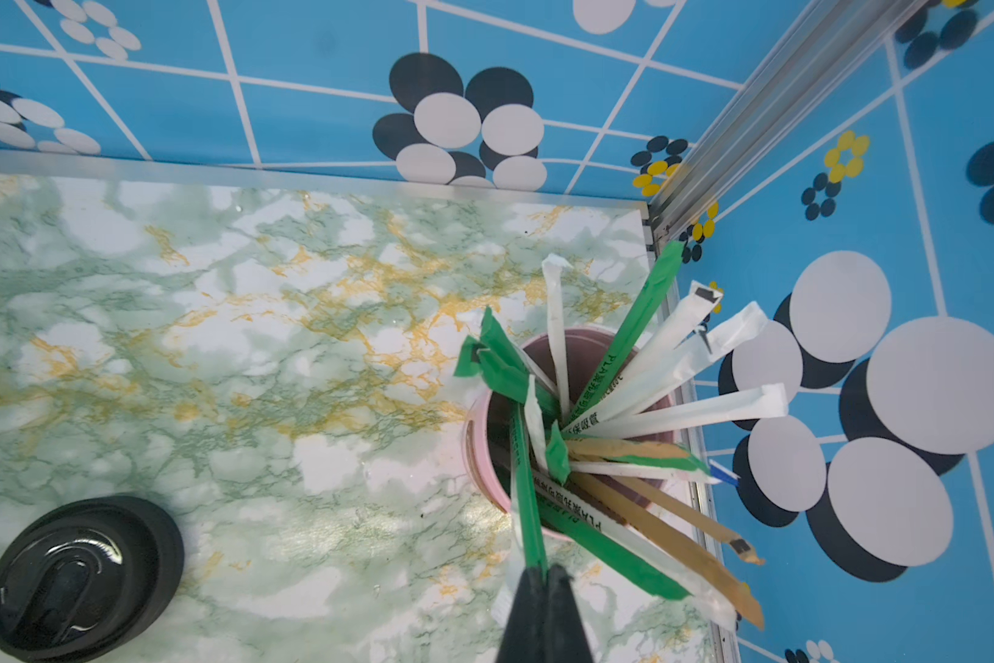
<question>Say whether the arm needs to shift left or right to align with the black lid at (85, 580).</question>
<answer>left</answer>
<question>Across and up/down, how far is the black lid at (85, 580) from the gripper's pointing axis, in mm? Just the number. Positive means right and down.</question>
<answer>[-266, 131]</answer>
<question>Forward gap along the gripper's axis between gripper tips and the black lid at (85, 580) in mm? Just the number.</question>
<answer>98</answer>
